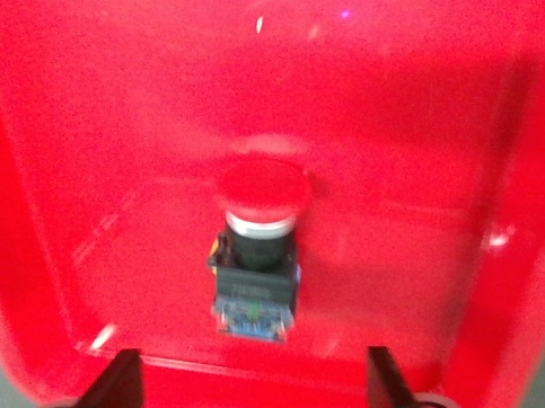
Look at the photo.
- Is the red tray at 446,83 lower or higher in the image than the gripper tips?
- The red tray at 446,83 is higher in the image.
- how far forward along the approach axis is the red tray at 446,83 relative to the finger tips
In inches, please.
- Around 0.2 inches forward.
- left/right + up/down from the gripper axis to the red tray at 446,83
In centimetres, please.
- It's 7.0 centimetres to the right and 11.1 centimetres up.
